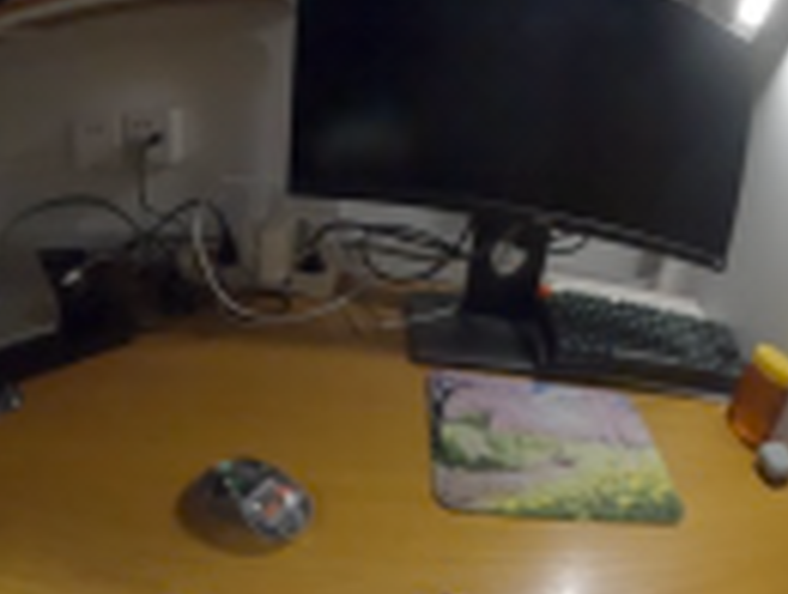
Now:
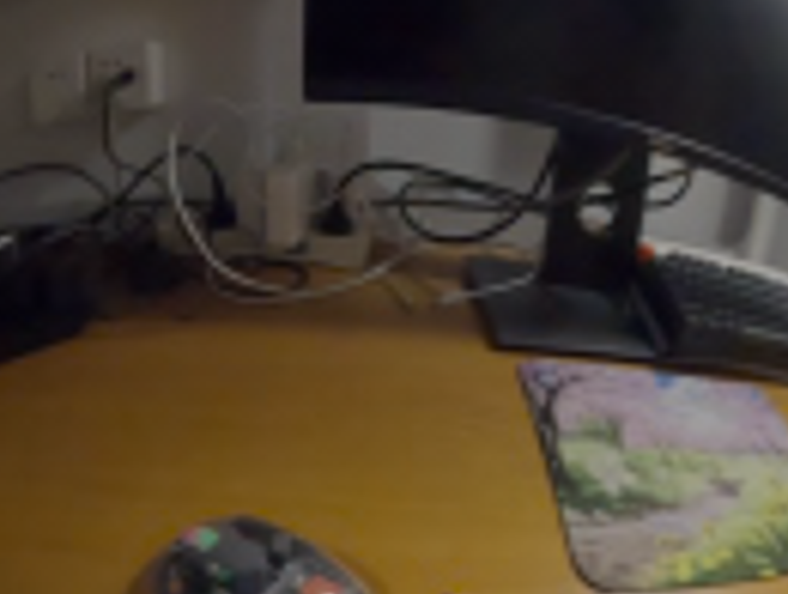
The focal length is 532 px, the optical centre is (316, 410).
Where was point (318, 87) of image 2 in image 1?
[300, 178]
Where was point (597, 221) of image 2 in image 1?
[507, 266]
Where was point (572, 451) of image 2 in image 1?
[449, 430]
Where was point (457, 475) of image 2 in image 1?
[371, 442]
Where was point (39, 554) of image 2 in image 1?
[122, 480]
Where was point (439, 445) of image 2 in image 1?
[363, 424]
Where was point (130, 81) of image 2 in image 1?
[158, 142]
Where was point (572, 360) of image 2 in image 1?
[468, 371]
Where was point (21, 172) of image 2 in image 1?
[63, 204]
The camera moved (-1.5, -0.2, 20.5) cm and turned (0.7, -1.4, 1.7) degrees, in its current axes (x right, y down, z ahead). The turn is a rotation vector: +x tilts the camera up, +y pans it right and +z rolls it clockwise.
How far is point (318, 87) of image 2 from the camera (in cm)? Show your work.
Same point in image 1: (300, 178)
Lens distortion: too large to triangulate
Depth by eye ≈ 32.1 cm
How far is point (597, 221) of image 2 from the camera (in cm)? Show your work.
Same point in image 1: (507, 266)
Lens distortion: too large to triangulate
Depth by eye ≈ 47.4 cm
